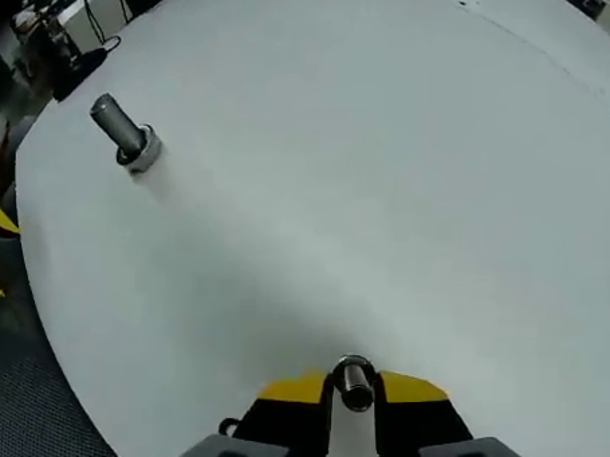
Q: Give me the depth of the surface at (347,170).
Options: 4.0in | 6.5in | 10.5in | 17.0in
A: 6.5in
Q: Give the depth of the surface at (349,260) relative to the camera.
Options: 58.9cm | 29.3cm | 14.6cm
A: 14.6cm
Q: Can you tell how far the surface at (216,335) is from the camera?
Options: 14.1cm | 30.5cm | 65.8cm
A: 14.1cm
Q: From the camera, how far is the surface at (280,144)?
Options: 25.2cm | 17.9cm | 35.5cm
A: 17.9cm
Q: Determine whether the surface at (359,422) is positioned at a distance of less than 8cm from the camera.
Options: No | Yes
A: No
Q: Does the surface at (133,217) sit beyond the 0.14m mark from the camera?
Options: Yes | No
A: Yes
